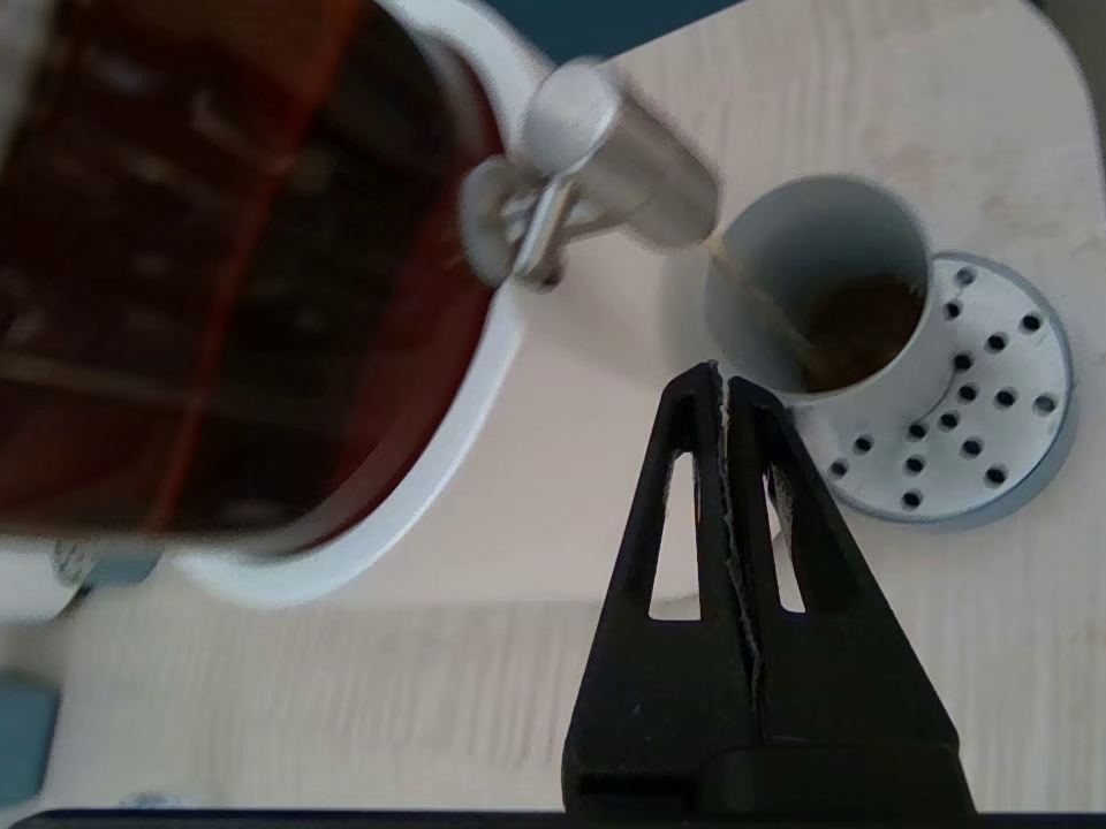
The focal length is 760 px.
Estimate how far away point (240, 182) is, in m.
0.167
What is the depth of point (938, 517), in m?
0.319
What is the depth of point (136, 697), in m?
0.726
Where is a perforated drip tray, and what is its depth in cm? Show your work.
Pixel: (963, 468)
Endpoints: (917, 522), (1035, 289)
Size in pixels = sqrt((1035 - 917)**2 + (522 - 289)**2) = 261 px
Physical size ~ 10.9 cm
Distance = focal length * physical size / size in pixels = 760 * 10.9 / 261 = 31.7 cm
